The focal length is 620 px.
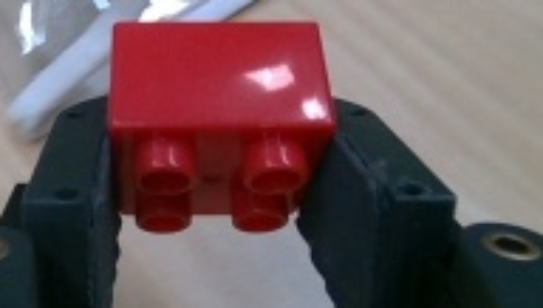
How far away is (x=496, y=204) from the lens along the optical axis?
0.188 metres

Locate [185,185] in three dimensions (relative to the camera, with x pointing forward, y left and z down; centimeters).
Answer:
(8.2, 1.2, 0.4)

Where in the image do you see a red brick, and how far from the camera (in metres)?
[219, 117], 0.080 metres

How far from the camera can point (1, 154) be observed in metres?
0.156

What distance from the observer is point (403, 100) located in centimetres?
19.9

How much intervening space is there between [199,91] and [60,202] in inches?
0.98

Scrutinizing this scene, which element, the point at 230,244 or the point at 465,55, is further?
the point at 465,55

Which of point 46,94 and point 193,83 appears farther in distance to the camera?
point 46,94

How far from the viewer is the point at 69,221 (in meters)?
0.067

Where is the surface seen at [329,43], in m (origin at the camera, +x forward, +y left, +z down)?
(0.204, -0.018, -0.036)

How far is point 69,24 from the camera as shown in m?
0.183

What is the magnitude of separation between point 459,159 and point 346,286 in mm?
118

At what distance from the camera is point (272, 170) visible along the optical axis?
0.082m

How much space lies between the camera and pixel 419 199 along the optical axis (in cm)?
7.4

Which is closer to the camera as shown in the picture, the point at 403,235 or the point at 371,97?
the point at 403,235

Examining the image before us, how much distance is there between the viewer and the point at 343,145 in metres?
0.084

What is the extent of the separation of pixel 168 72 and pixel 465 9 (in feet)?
0.561

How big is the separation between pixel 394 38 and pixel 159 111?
0.485 feet
